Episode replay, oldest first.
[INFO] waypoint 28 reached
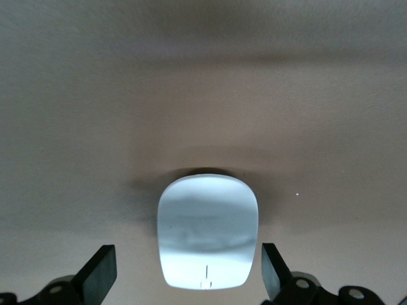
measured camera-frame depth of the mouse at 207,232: 14.1 centimetres
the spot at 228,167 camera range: 14.1 centimetres
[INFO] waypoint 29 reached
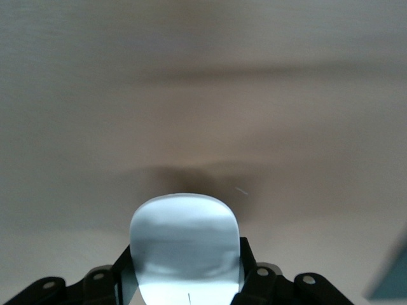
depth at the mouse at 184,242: 12.8 centimetres
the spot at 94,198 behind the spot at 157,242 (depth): 3.7 centimetres
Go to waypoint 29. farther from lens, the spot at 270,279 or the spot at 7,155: the spot at 7,155
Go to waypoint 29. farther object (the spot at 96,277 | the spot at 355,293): the spot at 355,293
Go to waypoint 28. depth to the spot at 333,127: 12.7 centimetres
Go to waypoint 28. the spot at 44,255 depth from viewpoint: 18.7 centimetres
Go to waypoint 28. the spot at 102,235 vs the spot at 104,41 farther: the spot at 102,235
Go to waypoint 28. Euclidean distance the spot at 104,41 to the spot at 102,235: 13.2 centimetres
